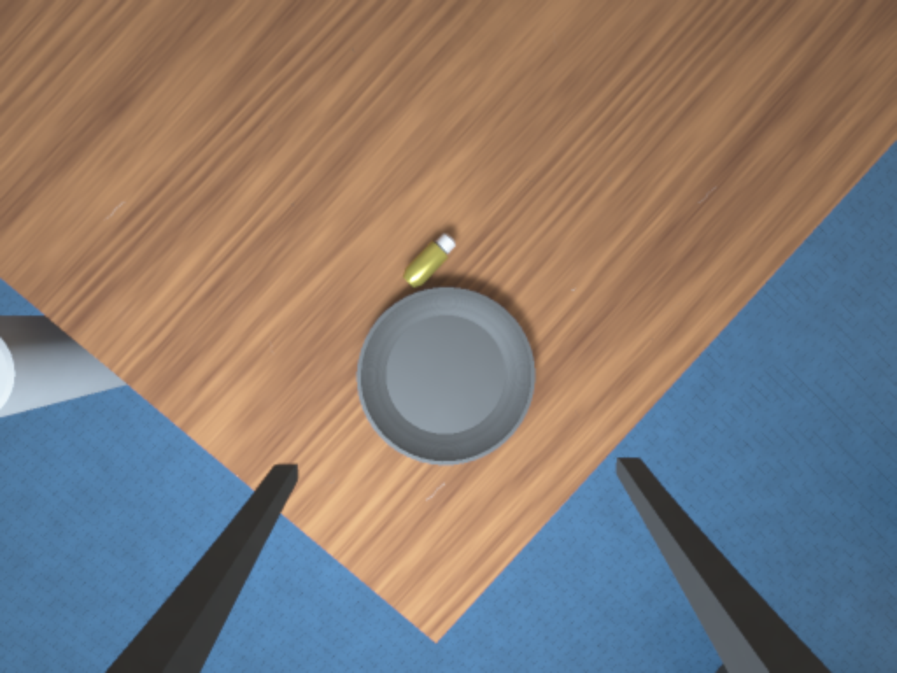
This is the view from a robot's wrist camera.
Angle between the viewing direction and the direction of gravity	5 deg
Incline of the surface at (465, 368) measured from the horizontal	0 deg
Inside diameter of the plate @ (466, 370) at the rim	6 inches
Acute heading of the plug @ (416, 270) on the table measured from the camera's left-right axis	46 deg
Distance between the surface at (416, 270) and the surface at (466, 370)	4 inches
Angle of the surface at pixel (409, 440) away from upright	56 deg
